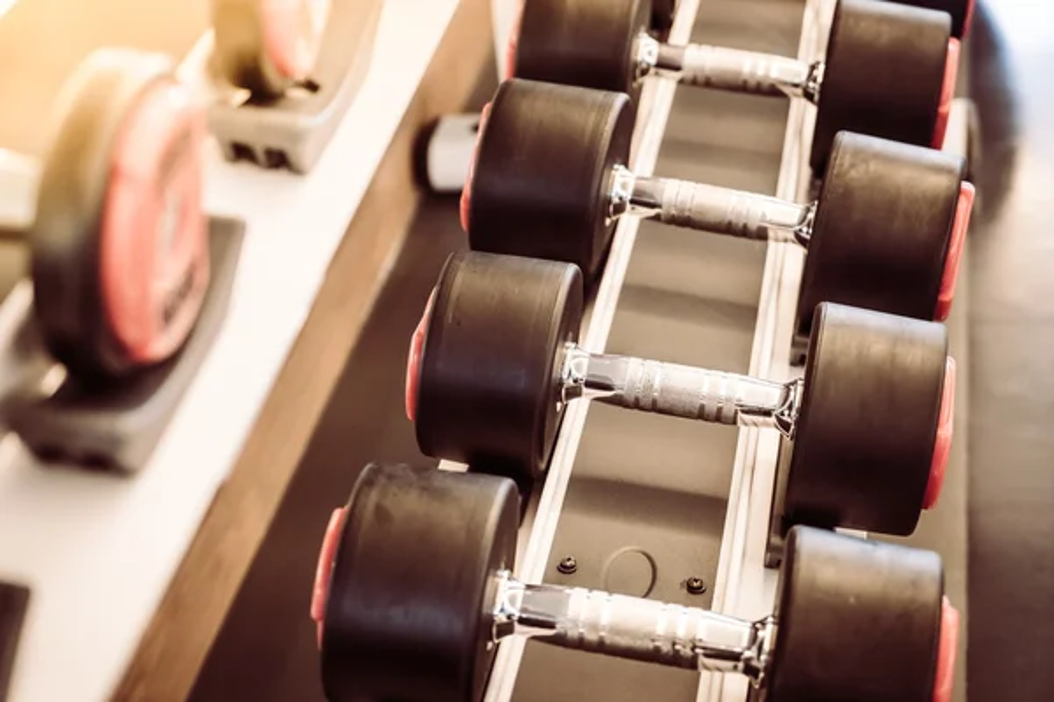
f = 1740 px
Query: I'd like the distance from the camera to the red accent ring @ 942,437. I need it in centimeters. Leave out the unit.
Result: 107.5
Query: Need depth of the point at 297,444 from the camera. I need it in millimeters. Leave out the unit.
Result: 1383
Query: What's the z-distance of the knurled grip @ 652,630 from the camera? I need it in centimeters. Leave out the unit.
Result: 104.0
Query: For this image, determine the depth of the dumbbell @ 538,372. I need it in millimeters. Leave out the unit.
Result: 1098
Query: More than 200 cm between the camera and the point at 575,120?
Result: no
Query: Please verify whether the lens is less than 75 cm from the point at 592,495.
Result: no
